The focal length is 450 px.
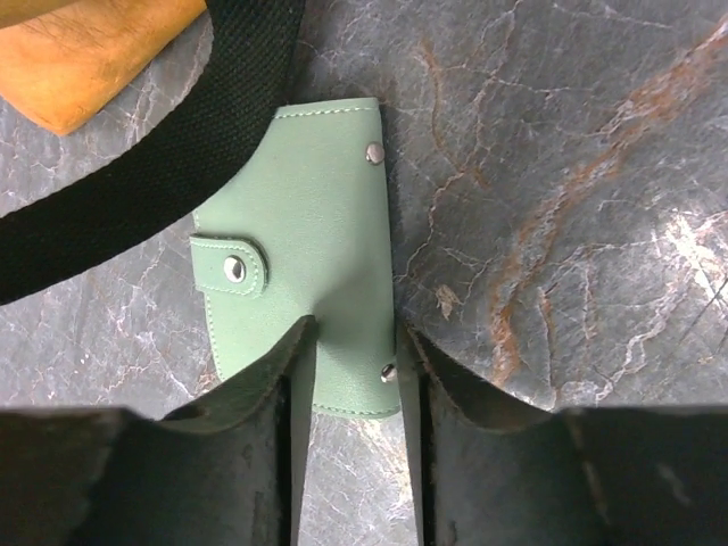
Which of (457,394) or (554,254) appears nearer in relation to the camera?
(457,394)

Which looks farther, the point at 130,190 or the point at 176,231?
the point at 176,231

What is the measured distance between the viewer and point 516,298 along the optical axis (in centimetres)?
13.4

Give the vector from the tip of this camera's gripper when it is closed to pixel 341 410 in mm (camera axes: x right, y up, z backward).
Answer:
(-5, -30, -7)

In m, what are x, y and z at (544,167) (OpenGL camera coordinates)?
(0.050, 0.029, -0.122)

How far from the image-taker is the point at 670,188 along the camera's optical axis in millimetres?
110

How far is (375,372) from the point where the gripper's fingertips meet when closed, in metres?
0.017

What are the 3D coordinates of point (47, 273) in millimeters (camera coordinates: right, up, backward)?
(-87, 0, -121)

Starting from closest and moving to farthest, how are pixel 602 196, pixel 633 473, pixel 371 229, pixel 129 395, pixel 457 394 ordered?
pixel 633 473, pixel 457 394, pixel 602 196, pixel 371 229, pixel 129 395

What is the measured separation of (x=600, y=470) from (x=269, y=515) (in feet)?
0.181

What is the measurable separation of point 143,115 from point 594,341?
191mm

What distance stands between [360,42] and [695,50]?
0.087 m

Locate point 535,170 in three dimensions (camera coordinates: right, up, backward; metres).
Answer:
(0.048, 0.029, -0.123)

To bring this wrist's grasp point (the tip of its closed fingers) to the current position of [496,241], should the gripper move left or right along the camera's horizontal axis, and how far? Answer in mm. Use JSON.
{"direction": "right", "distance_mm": 42}

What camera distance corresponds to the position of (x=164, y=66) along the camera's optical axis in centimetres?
17.6

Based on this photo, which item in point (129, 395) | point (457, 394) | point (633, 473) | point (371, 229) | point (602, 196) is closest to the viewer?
point (633, 473)

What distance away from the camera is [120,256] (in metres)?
0.220

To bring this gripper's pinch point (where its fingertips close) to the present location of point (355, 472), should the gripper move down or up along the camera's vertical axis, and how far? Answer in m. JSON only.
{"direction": "down", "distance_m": 0.063}

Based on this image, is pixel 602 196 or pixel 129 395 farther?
pixel 129 395

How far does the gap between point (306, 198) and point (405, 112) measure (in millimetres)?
40

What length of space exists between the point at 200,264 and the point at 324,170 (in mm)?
66

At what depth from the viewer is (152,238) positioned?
0.672 feet

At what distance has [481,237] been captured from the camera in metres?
0.134

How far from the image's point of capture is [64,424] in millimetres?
34

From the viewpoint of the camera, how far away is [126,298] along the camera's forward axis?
0.740 feet

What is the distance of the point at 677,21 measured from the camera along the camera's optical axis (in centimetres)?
10.2

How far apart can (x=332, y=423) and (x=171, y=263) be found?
102 millimetres
